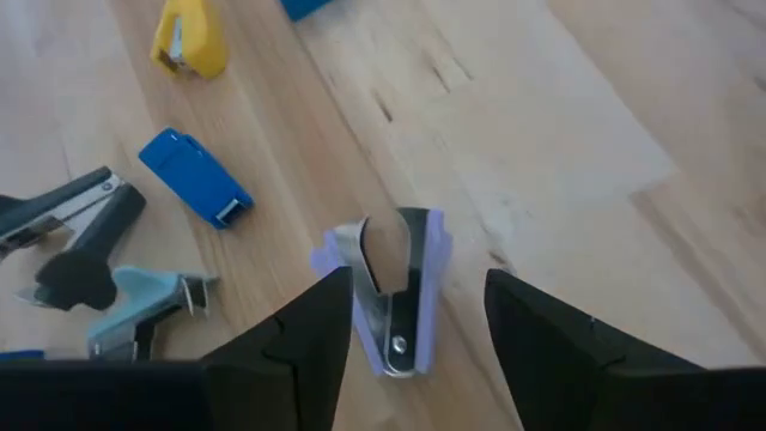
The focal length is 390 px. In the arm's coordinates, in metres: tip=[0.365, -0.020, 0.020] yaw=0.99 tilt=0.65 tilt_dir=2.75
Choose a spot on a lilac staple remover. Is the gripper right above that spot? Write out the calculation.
Lilac staple remover: at (405, 314)
Where the gripper would land: (424, 288)
Error right in the image ≈ -0.007 m
Error up in the image ≈ -0.008 m
Image right, in the arm's axes = (cos(yaw), sin(yaw)) = (cos(0.99), sin(0.99)) = (0.549, 0.836)
Image up, in the arm's axes = (-sin(yaw), cos(yaw)) = (-0.836, 0.549)
Move = error right · image right + error up · image up = -0.007 · (0.549, 0.836) + (-0.008) · (-0.836, 0.549) = (0.003, -0.010) m
Target = tip + move = (0.365, -0.020) + (0.003, -0.010) = (0.368, -0.030) m
Length of the move = √(0.003² + (-0.010)²) = 0.010 m
Lined up (within 0.02 m)? 0.010 < 0.02, so yes
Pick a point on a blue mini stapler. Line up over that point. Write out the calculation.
Blue mini stapler: at (194, 178)
Where the gripper would land: (424, 288)
Error right in the image ≈ -0.083 m
Error up in the image ≈ 0.040 m
Image right, in the arm's axes = (cos(yaw), sin(yaw)) = (cos(0.99), sin(0.99)) = (0.549, 0.836)
Image up, in the arm's axes = (-sin(yaw), cos(yaw)) = (-0.836, 0.549)
Move = error right · image right + error up · image up = -0.083 · (0.549, 0.836) + 0.040 · (-0.836, 0.549) = (-0.079, -0.047) m
Target = tip + move = (0.365, -0.020) + (-0.079, -0.047) = (0.286, -0.067) m
Length of the move = √((-0.079)² + (-0.047)²) = 0.092 m
Lined up before moving (within 0.02 m)? 0.092 ≥ 0.02, so no
